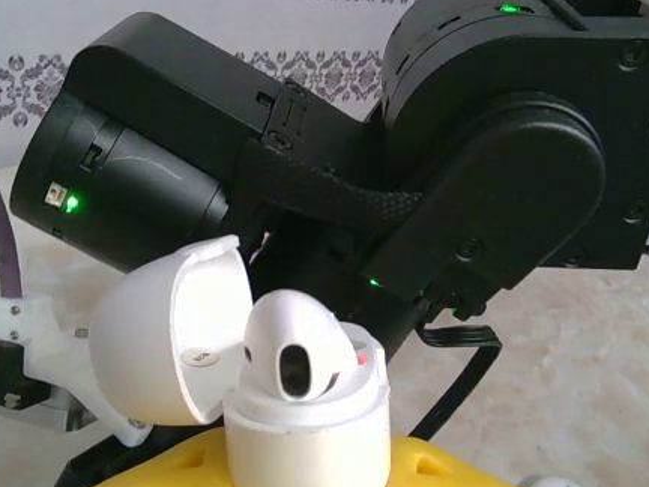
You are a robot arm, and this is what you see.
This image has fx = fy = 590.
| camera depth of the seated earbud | 6.9 cm |
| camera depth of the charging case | 6.7 cm |
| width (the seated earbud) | 1.2 cm |
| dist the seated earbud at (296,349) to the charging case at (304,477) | 1.4 cm |
